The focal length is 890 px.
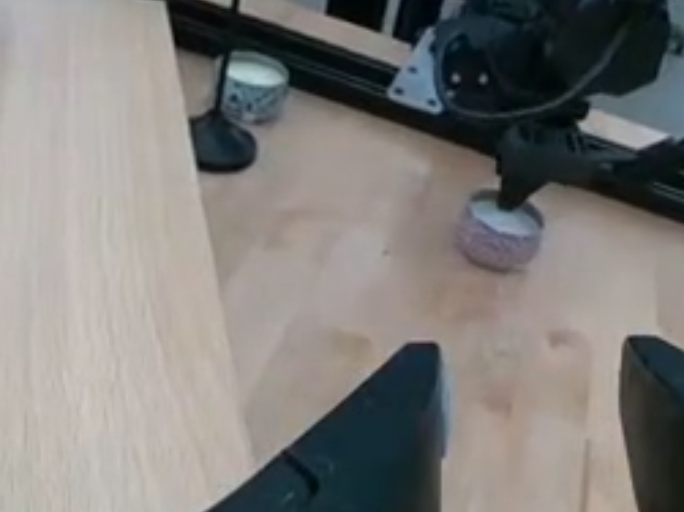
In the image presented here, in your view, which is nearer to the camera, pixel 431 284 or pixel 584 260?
pixel 431 284

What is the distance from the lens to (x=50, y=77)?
16.29 inches

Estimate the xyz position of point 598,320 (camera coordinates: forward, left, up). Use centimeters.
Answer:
(60.4, -18.0, -4.5)

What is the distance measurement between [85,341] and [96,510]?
6.4 centimetres

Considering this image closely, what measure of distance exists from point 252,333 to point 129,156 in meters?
0.17

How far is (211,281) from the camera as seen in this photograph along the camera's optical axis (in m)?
0.32

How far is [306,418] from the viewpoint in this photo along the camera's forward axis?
48.0 cm

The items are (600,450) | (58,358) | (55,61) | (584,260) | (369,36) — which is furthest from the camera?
(369,36)

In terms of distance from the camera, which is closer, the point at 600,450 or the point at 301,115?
the point at 600,450

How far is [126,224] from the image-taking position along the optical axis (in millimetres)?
340

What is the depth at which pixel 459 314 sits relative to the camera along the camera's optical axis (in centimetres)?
57.9

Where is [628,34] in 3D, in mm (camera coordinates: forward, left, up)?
(480, -162, 126)

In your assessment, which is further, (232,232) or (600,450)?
(232,232)

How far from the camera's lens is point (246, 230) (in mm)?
603

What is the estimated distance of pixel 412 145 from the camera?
0.75 m

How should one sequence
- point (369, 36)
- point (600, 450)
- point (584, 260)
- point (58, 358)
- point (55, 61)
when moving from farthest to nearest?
point (369, 36) → point (584, 260) → point (600, 450) → point (55, 61) → point (58, 358)

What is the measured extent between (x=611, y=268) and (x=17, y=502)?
1.693ft

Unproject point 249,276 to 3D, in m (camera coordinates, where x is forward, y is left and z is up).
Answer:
(0.566, 0.056, -0.012)

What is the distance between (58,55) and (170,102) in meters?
0.06

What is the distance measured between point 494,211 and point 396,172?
0.348ft

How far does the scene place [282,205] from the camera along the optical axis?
635 millimetres

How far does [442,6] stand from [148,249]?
31.39 inches

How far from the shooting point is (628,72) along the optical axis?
1.620ft
